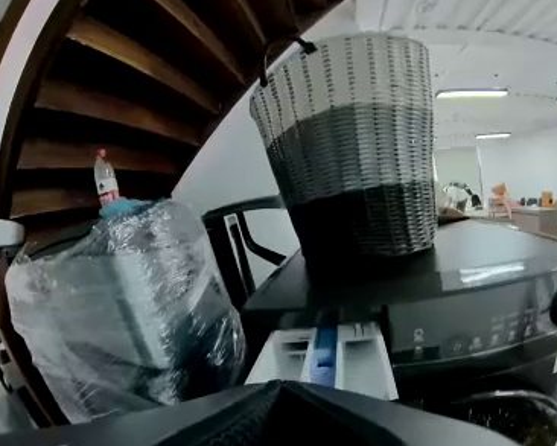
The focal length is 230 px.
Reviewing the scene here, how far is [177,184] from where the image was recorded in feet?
6.195

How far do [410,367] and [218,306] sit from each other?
0.645 metres

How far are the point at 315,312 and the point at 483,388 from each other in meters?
0.267

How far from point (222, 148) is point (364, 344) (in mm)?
1787

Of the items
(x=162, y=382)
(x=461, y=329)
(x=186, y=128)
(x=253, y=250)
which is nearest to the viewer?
(x=461, y=329)

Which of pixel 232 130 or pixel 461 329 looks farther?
pixel 232 130

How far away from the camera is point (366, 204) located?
41.1 cm

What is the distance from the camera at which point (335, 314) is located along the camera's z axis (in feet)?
0.906

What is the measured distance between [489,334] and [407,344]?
4.61 inches

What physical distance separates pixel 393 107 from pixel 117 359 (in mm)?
795

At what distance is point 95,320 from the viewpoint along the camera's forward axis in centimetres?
42.4

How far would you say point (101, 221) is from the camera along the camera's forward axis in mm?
455

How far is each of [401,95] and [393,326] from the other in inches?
15.45

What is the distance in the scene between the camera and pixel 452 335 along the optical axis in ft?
0.725

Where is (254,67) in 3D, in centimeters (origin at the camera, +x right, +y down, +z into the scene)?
(-17.4, -115.9, 160.9)

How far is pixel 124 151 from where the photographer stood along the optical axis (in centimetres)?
131.7

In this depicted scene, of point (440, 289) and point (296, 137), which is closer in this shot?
point (440, 289)

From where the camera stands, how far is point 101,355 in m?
0.412

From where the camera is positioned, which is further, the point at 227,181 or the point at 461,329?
the point at 227,181

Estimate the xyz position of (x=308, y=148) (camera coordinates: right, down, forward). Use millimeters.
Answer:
(56, -144, 441)

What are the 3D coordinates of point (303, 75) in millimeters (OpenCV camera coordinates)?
(45, -277, 408)

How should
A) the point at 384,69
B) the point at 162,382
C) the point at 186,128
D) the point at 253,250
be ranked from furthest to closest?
the point at 186,128 > the point at 253,250 > the point at 162,382 > the point at 384,69

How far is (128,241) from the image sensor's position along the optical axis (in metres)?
0.482
